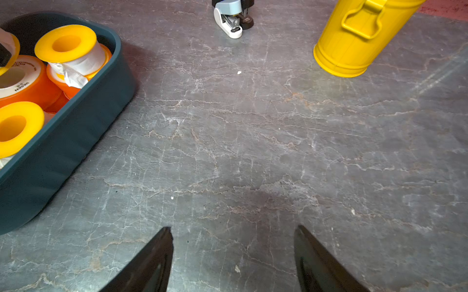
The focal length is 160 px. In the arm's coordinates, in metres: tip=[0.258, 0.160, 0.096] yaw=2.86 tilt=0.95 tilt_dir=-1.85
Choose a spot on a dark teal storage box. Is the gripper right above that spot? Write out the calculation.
Dark teal storage box: at (83, 128)
Where the gripper would land: (231, 236)
Gap right in the picture: about -0.164 m
Gap up in the picture: about 0.094 m
Picture right, in the arm's axes = (cos(yaw), sin(yaw)) = (cos(2.86), sin(2.86)) = (-0.961, 0.278)
Picture up, in the arm's axes = (-sin(yaw), cos(yaw)) = (-0.278, -0.961)
Move = gap right * picture right + gap up * picture up = -0.164 * (-0.961, 0.278) + 0.094 * (-0.278, -0.961) = (0.131, -0.136) m
Goal = tip + move = (0.258, 0.160) + (0.131, -0.136) = (0.389, 0.024) m
Distance to move = sqrt(0.131^2 + (-0.136)^2) = 0.189 m
Lined up (within 0.02 m)? 0.189 >= 0.02, so no
